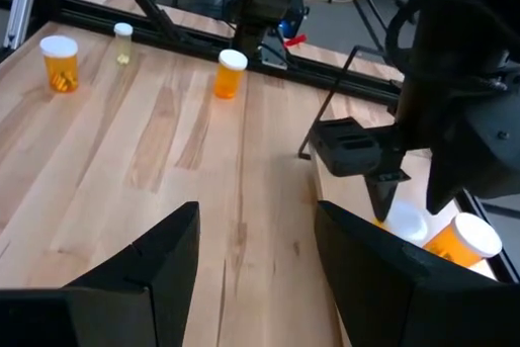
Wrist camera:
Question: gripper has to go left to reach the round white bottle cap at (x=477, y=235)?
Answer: nope

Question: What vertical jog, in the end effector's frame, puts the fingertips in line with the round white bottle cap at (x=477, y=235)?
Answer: down by 11.7 centimetres

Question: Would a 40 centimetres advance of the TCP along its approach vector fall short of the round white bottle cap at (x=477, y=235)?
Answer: nope

